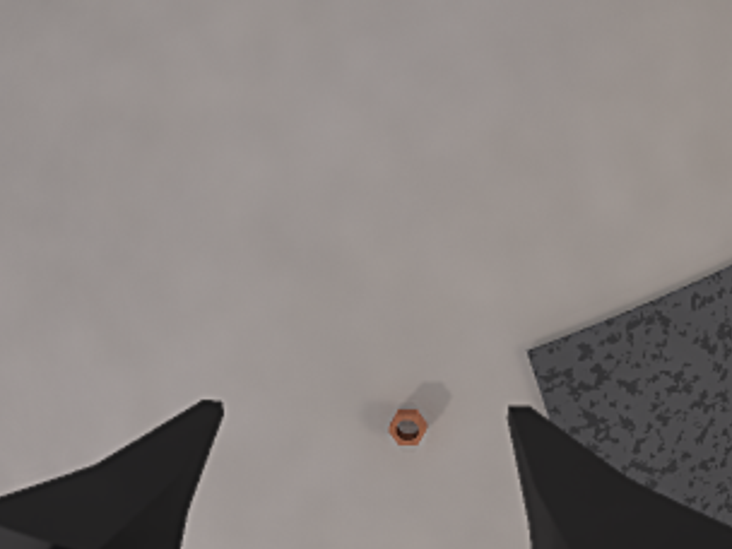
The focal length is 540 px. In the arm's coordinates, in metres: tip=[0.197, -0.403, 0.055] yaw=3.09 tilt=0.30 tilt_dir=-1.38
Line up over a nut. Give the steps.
Nut: at (408, 437)
Where the gripper would land: (398, 328)
Offset right in the picture ≈ 0.004 m
Offset up in the picture ≈ -0.044 m
Picture right, in the arm's axes = (cos(yaw), sin(yaw)) = (cos(3.09), sin(3.09)) = (-0.999, 0.052)
Picture up, in the arm's axes = (-sin(yaw), cos(yaw)) = (-0.052, -0.999)
Move = offset right * picture right + offset up * picture up = 0.004 * (-0.999, 0.052) + (-0.044) * (-0.052, -0.999) = (-0.002, 0.044) m
New position = tip + move = (0.197, -0.403) + (-0.002, 0.044) = (0.195, -0.359) m
Distance to move = sqrt((-0.002)^2 + 0.044^2) = 0.044 m
Lined up before moving (within 0.02 m)? 0.044 >= 0.02, so no
